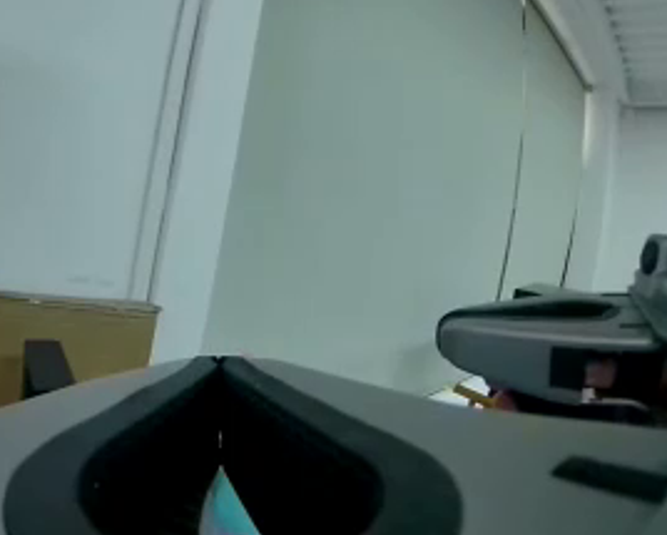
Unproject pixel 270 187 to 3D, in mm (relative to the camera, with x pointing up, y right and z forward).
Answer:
(171, -133, 799)

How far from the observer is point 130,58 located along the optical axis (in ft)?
1.29

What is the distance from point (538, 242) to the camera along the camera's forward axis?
8.299 ft

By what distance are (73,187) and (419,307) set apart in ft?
4.08

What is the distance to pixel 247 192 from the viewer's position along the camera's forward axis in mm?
759

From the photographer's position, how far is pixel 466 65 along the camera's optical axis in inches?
54.23

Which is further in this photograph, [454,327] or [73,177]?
[73,177]

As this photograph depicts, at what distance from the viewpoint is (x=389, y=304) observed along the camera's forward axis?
127.4 cm

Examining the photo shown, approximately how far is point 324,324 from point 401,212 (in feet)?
1.39

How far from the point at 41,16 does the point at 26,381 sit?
440 mm

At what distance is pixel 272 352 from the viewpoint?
0.94 m

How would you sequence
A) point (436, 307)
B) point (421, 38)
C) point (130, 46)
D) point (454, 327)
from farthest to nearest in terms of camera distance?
point (436, 307), point (421, 38), point (130, 46), point (454, 327)

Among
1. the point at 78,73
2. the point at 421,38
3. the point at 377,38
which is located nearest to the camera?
the point at 78,73

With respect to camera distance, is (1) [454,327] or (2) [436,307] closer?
(1) [454,327]

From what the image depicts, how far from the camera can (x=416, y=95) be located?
1147 mm

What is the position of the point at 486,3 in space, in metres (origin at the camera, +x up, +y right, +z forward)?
(1.119, 0.771, 1.474)

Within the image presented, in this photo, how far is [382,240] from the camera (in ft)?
3.79

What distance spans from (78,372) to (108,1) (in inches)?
20.14

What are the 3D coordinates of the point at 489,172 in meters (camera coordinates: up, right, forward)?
(0.390, 0.704, 1.680)

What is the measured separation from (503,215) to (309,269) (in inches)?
53.05

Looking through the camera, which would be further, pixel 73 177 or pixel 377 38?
pixel 377 38

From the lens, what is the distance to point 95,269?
0.44 m

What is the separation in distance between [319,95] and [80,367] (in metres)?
0.76
